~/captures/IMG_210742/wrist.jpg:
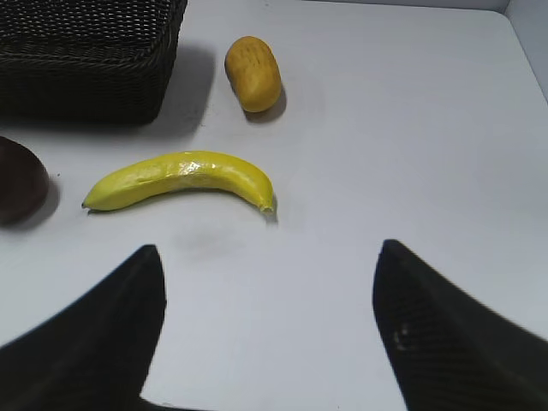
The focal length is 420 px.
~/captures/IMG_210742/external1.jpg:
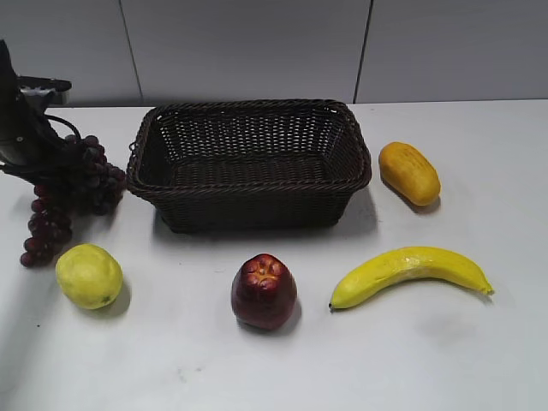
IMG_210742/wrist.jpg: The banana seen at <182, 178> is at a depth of 16.6in.
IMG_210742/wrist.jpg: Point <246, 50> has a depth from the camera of 20.6in.
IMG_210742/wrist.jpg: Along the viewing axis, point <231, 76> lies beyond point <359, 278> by 6.3in.
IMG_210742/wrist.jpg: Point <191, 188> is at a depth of 17.5in.
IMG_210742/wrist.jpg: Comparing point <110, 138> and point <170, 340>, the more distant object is point <110, 138>.
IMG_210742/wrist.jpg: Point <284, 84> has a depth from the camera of 22.2in.
